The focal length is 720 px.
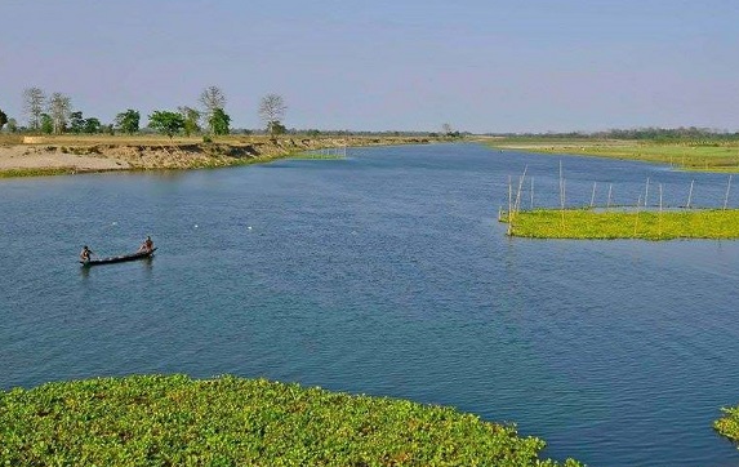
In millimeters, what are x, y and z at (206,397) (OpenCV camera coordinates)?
(-5003, 5048, 22365)

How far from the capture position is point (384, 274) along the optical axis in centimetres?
4335

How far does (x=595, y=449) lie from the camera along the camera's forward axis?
20838 mm

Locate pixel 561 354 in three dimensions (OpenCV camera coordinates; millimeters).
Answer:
(7775, 4863, 29361)

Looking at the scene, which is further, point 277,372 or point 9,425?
point 277,372

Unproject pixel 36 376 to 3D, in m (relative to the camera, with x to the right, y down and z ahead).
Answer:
(-11.48, 4.91, 25.00)

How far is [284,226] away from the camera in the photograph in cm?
6104

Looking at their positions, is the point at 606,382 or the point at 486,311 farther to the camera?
the point at 486,311

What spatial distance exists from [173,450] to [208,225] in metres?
43.9

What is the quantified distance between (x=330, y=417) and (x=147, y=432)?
508 centimetres

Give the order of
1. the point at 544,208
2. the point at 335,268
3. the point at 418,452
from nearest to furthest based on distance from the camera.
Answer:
the point at 418,452
the point at 335,268
the point at 544,208

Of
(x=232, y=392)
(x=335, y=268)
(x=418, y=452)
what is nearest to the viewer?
(x=418, y=452)

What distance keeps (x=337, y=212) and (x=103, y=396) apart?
50285 millimetres

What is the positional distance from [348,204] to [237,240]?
26.9 meters

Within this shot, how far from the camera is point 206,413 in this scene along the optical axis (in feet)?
69.4

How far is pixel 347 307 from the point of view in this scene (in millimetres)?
35368

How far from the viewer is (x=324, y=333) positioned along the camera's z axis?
3100 cm

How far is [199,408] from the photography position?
21447mm

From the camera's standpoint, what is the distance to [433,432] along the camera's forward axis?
66.6ft

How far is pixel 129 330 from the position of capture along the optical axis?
30.9 metres

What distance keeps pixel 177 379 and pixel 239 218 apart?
42.3 m

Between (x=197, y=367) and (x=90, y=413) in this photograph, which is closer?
(x=90, y=413)

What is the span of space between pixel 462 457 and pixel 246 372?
32.4 feet
